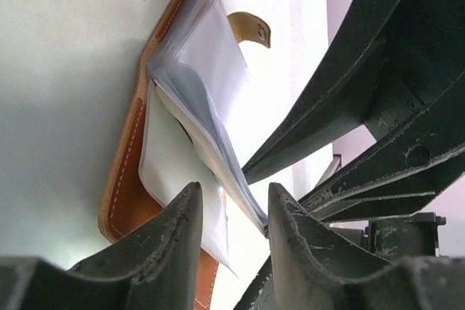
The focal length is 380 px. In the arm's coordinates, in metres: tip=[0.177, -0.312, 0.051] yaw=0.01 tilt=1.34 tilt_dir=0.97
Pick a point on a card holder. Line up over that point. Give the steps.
Card holder: pixel (129, 208)
Going straight down, the gripper lands at: (162, 189)
Error right in the picture: about -0.017 m
Error up in the picture: about -0.006 m
Picture right, in the arm's axes = (cos(yaw), sin(yaw)) = (cos(0.01), sin(0.01)) = (1.000, 0.010)
Picture up, in the arm's axes = (-sin(yaw), cos(yaw)) = (-0.010, 1.000)
Move = error right * picture right + error up * picture up = -0.017 * (1.000, 0.010) + (-0.006) * (-0.010, 1.000) = (-0.017, -0.006) m
Target = tip + move = (0.177, -0.312) + (-0.017, -0.006) = (0.160, -0.318) m
Length of the move = sqrt((-0.017)^2 + (-0.006)^2) = 0.018 m
Lined up already (within 0.02 m)? 0.018 < 0.02, so yes
